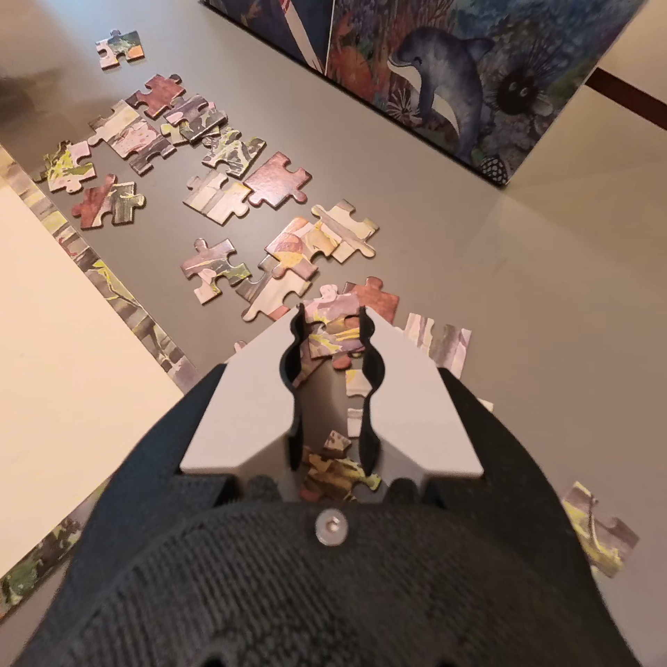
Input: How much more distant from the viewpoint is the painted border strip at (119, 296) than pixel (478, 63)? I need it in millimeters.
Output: Approx. 26 millimetres
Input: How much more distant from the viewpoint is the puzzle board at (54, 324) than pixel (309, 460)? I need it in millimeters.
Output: Approx. 26 millimetres
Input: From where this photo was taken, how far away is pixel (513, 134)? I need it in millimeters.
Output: Approx. 154 millimetres
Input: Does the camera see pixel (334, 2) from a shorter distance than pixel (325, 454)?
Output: No
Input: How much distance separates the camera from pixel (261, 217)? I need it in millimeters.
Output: Approx. 183 millimetres
